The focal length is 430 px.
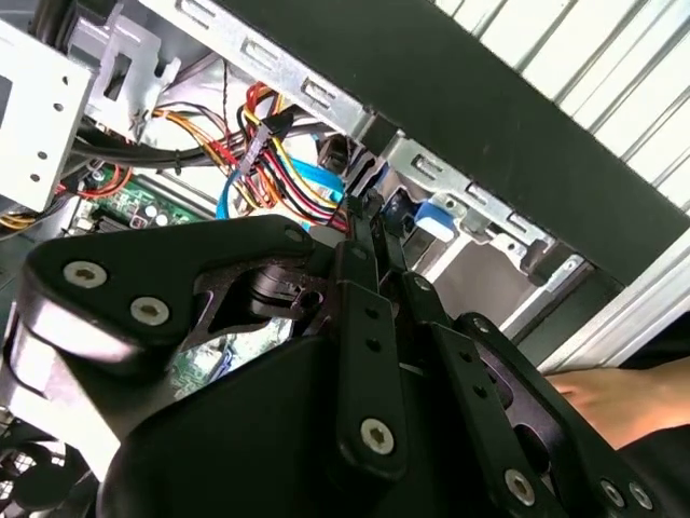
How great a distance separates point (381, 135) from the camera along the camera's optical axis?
151mm

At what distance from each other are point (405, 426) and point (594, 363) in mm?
460

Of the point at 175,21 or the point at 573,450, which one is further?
the point at 175,21

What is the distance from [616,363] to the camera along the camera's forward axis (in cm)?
44.9

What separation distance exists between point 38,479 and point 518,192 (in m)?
0.402

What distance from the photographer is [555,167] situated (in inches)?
6.07

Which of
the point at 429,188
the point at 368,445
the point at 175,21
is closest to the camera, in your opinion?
the point at 368,445

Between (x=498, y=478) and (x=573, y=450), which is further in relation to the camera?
(x=573, y=450)

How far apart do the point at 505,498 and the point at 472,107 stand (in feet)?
0.390

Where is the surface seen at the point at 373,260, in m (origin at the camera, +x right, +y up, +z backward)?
(0.009, -0.001, -0.123)

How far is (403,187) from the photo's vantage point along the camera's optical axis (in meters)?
0.185

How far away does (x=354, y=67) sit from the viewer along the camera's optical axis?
13.6cm

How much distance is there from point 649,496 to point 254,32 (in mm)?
155

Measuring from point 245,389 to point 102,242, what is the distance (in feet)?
0.122

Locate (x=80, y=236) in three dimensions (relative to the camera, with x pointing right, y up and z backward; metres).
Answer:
(-0.046, 0.003, -0.074)

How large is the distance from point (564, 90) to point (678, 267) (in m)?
0.211

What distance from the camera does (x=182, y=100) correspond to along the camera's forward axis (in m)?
0.290

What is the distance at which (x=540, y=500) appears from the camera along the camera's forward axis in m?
0.066

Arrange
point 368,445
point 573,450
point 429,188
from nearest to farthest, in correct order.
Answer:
1. point 368,445
2. point 573,450
3. point 429,188

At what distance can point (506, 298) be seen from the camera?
216 millimetres

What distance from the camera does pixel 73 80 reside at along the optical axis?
0.469 ft

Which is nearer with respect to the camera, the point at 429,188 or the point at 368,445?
the point at 368,445

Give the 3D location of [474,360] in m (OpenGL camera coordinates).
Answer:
(0.029, -0.023, -0.094)
